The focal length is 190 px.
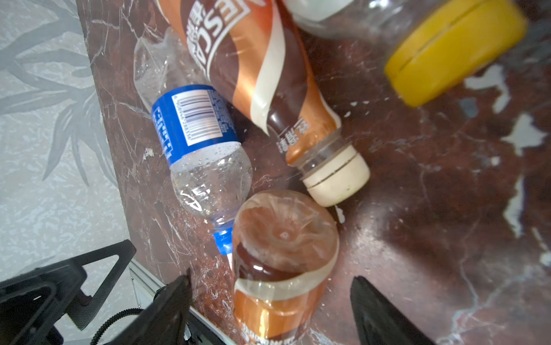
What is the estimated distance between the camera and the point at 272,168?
156 millimetres

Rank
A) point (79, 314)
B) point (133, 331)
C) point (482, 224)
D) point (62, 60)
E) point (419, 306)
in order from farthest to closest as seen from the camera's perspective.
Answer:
point (62, 60) → point (79, 314) → point (419, 306) → point (482, 224) → point (133, 331)

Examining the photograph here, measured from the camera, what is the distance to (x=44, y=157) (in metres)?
0.42

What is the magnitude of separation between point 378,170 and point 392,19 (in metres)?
0.07

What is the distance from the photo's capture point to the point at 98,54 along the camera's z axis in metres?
0.37

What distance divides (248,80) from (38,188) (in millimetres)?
586

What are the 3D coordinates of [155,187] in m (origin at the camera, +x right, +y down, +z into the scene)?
(-0.185, 0.021, 0.316)

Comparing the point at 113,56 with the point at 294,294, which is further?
the point at 113,56

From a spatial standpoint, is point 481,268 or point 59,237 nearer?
point 481,268

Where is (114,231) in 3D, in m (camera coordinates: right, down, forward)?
(-0.409, 0.141, 0.515)

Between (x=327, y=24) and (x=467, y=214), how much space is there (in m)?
0.10

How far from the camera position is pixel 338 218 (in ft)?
0.42

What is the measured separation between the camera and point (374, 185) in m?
0.11

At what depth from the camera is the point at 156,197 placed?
319 mm

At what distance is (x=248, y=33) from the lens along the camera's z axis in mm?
86

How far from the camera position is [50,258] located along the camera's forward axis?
0.43 metres

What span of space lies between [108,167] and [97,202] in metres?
0.09
